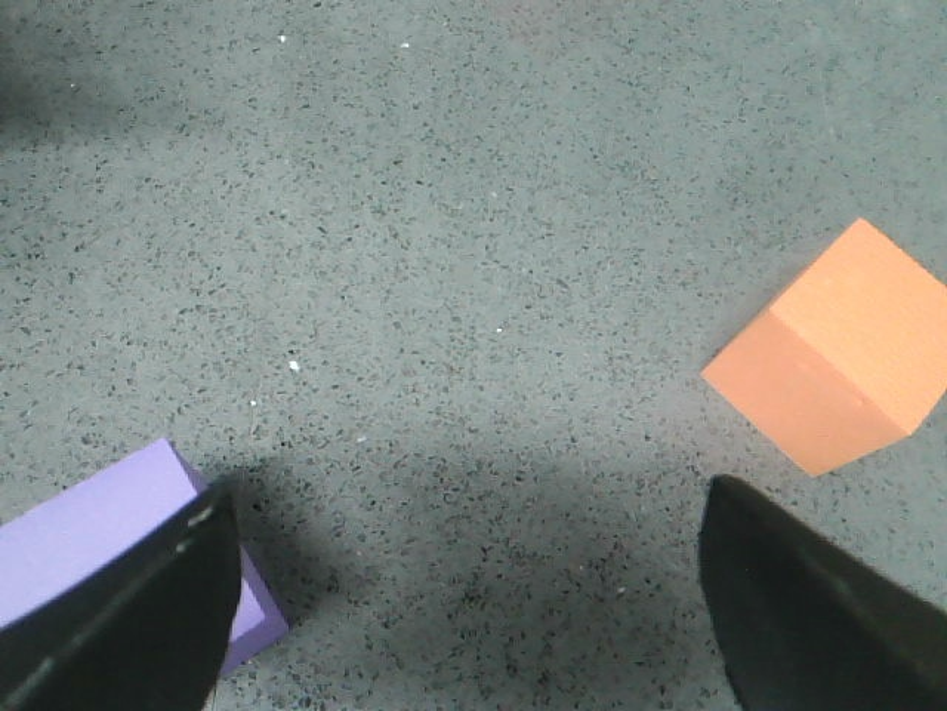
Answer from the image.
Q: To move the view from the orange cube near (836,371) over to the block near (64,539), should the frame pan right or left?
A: left
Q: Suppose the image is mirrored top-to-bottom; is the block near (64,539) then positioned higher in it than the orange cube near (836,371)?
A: yes
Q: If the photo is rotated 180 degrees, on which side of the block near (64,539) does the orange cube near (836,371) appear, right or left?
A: left
